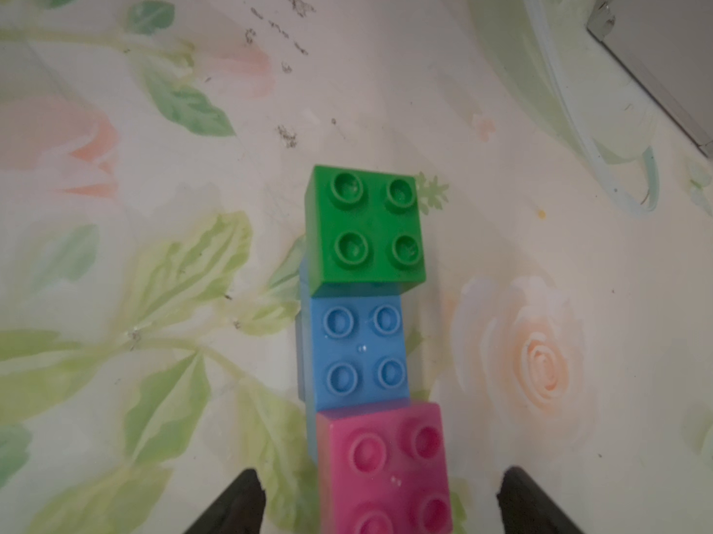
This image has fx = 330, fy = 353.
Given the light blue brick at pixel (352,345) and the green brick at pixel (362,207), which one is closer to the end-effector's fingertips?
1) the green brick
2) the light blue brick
2
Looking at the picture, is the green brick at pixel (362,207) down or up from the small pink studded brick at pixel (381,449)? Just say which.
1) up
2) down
1
